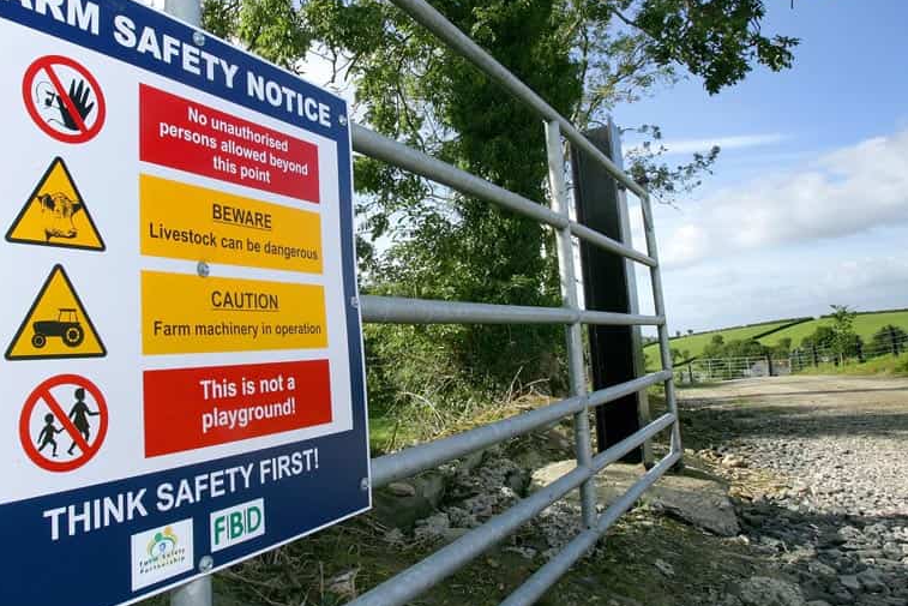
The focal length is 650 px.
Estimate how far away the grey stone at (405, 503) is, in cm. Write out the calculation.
Edge pixels: (371, 513), (447, 485)
Real size: about 33.0 cm
Apparent size = sqrt((447 - 371)^2 + (513 - 485)^2) = 81 px
Depth = focal length * real size / apparent size = 650 * 33.0 / 81 = 264.8 cm
